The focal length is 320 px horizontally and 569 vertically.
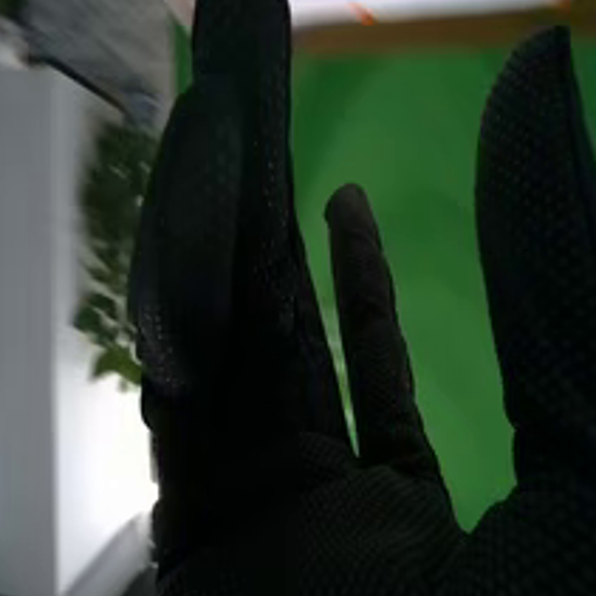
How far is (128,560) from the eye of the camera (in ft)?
9.983

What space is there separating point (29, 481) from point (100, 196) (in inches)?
52.49

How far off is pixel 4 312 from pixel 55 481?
2.668 feet

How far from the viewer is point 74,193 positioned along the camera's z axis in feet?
8.446

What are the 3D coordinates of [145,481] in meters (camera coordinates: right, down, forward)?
(-1.568, 1.064, 3.296)

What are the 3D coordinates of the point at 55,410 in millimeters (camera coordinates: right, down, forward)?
(-1830, 479, 2414)

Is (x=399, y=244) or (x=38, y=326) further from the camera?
(x=38, y=326)

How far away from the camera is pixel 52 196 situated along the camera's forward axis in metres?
2.400

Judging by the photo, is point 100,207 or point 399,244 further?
point 100,207

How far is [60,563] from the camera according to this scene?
242.8 centimetres

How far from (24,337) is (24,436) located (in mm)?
422

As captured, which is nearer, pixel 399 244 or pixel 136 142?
pixel 399 244

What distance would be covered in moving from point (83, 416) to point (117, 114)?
1.433m

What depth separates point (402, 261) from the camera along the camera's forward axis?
1076mm

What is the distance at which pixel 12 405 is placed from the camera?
7.963 feet

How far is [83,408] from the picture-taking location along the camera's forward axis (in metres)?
2.631

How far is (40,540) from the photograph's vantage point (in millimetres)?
2424

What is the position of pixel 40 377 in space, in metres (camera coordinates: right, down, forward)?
(-1.940, 0.336, 2.419)

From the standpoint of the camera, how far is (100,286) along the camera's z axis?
2663 mm

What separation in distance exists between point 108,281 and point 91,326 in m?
0.260

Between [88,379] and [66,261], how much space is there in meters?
0.579
